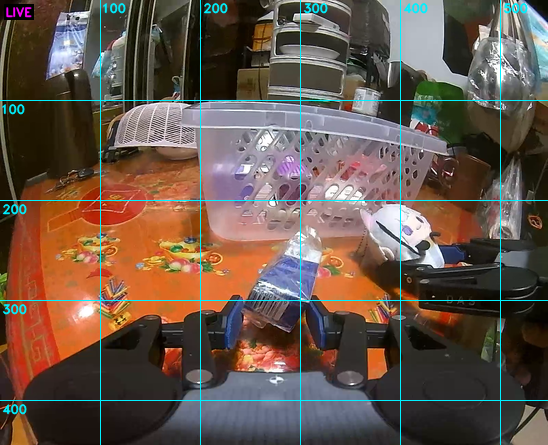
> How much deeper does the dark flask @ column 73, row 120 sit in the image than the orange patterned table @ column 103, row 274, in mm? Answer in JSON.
{"result_mm": 196}
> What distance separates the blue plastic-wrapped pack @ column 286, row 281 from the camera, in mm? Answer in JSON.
{"result_mm": 142}
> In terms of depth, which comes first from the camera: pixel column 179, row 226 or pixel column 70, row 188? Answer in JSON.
{"result": "pixel column 179, row 226"}
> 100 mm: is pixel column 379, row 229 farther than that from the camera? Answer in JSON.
{"result": true}
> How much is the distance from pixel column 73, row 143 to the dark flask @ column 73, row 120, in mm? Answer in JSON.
{"result_mm": 57}
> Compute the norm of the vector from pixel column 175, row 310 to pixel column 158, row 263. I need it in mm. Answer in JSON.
{"result_mm": 64}
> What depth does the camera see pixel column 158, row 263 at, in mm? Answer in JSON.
{"result_mm": 224}
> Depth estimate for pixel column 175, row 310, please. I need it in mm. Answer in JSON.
{"result_mm": 180}
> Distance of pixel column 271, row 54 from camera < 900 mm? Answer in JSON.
{"result": true}
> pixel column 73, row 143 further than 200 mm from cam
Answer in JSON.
{"result": true}
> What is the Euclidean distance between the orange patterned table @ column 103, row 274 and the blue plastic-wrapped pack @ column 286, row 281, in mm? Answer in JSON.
{"result_mm": 178}
